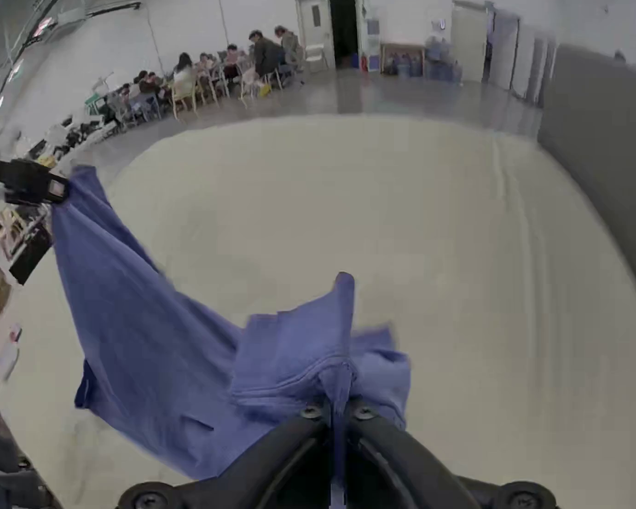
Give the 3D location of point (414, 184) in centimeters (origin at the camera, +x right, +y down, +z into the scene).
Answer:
(23.6, -17.8, 61.0)

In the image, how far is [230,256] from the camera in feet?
1.647

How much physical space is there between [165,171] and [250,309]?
2.675 feet

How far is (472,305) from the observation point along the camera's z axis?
0.364m

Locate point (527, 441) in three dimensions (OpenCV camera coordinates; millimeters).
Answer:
(277, 239, 206)

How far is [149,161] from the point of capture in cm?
105.6

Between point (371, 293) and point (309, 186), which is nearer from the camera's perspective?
point (371, 293)

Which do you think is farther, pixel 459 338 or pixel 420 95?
pixel 420 95

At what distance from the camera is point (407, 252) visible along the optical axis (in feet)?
1.497

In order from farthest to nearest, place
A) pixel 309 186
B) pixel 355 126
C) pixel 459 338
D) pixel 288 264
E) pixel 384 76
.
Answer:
pixel 384 76 → pixel 355 126 → pixel 309 186 → pixel 288 264 → pixel 459 338

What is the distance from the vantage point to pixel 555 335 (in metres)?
0.297

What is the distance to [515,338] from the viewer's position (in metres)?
0.313

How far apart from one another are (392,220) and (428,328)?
248 millimetres

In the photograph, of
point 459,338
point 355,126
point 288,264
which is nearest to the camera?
point 459,338

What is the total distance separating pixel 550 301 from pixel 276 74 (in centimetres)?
516.5

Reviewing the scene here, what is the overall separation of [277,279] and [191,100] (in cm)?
555.0

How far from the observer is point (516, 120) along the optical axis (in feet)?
9.423

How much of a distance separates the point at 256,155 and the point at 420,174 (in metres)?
0.525

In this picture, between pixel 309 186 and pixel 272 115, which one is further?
pixel 272 115

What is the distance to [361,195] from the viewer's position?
595mm

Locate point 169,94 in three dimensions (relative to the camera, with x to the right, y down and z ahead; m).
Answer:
(-3.083, -3.381, 4.275)

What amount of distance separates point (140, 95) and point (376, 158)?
6.085 m

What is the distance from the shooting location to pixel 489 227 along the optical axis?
1.583 ft
